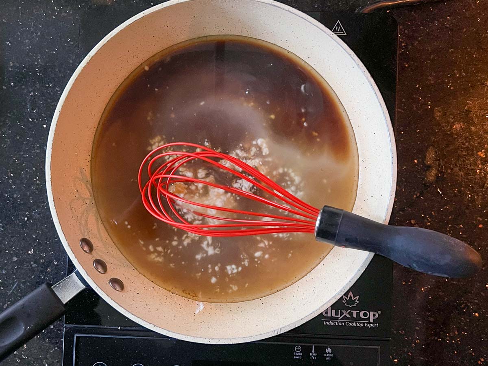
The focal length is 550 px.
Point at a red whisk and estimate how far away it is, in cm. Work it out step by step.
Position in the image: (286, 215)
Edges: (140, 174), (479, 264)
Apparent size = √((479 − 140)² + (264 − 174)²) = 351 px
Physical size ≈ 27.5 cm
Distance = focal length × physical size / apparent size = 550 × 27.5 / 351 = 43.1 cm
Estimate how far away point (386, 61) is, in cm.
45.3
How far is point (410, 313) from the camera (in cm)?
47.1
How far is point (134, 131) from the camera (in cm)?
46.4
